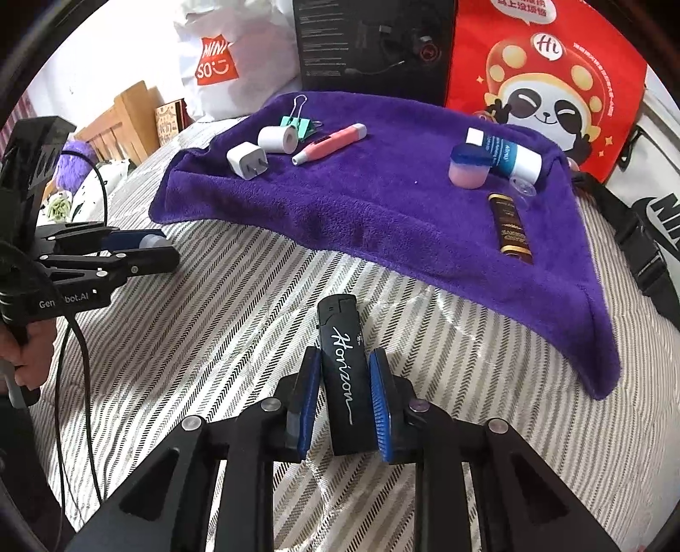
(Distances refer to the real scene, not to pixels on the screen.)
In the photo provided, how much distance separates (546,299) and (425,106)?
0.236 metres

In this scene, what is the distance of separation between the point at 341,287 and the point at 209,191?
126 millimetres

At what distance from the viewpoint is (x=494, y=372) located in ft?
0.384

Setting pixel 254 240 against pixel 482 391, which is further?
pixel 254 240

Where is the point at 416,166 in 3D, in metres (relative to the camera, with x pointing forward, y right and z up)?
(0.206, 0.063, 0.108)

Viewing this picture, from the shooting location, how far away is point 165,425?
0.107m

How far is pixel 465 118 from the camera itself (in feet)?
0.695

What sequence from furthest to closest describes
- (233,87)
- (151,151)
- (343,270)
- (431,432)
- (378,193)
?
(151,151) > (233,87) > (378,193) > (343,270) > (431,432)

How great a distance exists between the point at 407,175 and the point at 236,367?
0.189 m

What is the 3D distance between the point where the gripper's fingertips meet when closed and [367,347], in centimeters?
1.2

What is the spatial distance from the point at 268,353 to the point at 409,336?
7.5 cm

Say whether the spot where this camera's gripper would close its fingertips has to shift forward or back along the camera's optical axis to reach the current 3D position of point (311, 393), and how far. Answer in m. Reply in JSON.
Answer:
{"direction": "back", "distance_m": 0.042}

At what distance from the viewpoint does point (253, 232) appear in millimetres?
180

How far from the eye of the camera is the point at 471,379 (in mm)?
117

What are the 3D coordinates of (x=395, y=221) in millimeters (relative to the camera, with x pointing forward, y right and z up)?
(125, 25, 33)

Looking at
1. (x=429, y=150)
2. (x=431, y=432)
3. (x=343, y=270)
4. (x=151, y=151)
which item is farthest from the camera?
(x=151, y=151)

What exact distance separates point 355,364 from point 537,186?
0.237 meters

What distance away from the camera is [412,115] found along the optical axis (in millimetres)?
235

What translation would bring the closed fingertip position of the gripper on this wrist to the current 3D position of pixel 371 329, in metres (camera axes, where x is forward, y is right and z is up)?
(0.007, 0.013, 0.015)

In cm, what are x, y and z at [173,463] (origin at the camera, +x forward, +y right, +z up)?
(4.9, -4.9, -5.0)

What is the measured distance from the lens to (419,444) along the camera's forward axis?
0.210 ft

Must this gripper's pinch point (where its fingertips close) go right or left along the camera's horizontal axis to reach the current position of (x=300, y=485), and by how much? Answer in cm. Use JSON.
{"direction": "left", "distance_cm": 2.2}

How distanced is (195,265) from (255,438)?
0.149m

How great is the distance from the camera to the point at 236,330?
0.457ft

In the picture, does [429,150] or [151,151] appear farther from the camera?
[151,151]

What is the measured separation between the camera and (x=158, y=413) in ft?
0.364

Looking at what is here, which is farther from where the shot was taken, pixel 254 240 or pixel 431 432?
pixel 254 240
